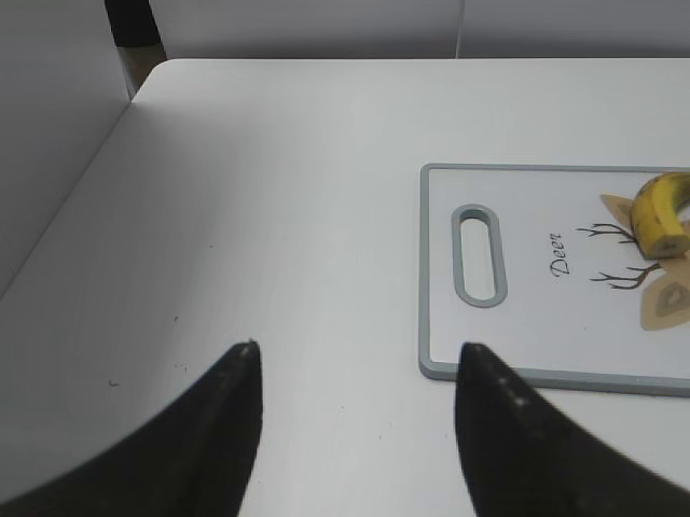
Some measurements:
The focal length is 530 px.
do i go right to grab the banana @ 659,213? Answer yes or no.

Yes.

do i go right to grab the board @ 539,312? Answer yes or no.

Yes.

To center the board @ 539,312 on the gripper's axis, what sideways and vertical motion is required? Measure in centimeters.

Aligning the claw with the board @ 539,312 in the tool frame takes 14.1 cm to the right and 11.9 cm down.

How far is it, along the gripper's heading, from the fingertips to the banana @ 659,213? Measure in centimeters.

Roughly 30.2 cm ahead of the tips.

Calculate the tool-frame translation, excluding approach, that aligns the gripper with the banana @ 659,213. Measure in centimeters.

It's 24.1 cm to the right and 5.4 cm down.

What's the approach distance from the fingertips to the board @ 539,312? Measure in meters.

0.258 m ahead.

